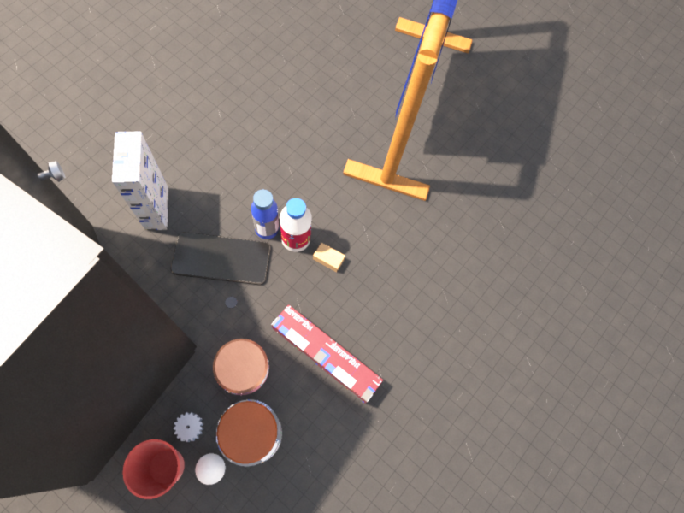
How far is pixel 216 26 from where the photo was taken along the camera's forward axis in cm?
109.8

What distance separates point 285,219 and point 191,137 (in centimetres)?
29.6

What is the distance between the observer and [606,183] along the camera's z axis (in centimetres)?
104.6

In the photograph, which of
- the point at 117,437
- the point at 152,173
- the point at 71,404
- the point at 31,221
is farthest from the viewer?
the point at 152,173

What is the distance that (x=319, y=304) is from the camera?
3.016 ft

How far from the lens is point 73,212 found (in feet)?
2.70

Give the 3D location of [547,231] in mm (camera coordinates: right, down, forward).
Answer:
(381, -47, 1001)

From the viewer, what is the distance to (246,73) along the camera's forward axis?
1066mm

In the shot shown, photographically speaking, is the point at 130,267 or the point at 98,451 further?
the point at 130,267

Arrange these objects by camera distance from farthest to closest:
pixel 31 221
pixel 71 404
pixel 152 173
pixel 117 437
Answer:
pixel 152 173 → pixel 117 437 → pixel 71 404 → pixel 31 221

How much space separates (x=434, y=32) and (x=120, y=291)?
1.605 ft

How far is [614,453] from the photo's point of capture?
87.5 centimetres

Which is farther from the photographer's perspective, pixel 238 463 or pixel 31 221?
pixel 238 463

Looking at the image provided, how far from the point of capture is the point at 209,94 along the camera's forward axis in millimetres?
1043

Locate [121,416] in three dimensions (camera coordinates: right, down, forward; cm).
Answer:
(-30.3, 22.0, 74.3)

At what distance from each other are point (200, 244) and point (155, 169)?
0.472 feet

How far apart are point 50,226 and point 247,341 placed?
44.1 centimetres

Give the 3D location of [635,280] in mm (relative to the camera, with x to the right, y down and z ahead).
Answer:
(533, 44, 981)

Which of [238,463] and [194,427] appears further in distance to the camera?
[194,427]

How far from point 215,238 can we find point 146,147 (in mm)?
191

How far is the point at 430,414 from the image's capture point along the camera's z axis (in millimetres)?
873

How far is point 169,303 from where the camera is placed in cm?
90.0

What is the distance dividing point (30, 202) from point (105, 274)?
8.6 centimetres
